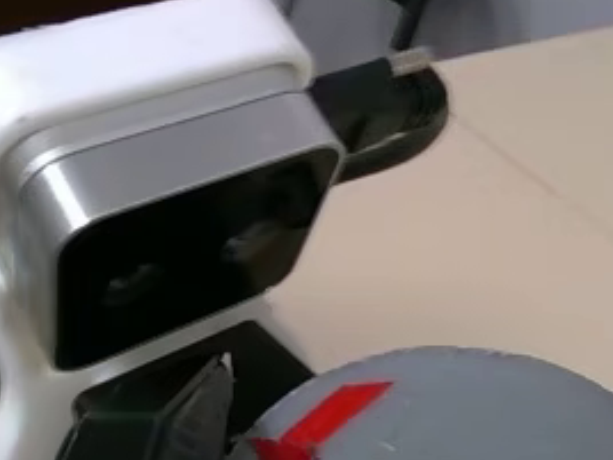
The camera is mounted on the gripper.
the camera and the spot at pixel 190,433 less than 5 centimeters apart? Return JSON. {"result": false}
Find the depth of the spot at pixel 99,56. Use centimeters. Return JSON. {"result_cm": 11.3}
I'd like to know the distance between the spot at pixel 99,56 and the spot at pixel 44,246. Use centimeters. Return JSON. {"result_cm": 2.5}
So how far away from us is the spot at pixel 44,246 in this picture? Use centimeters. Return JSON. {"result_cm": 10.4}
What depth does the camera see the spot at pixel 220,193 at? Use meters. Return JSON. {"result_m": 0.112}
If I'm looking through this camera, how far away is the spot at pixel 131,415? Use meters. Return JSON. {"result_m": 0.078}
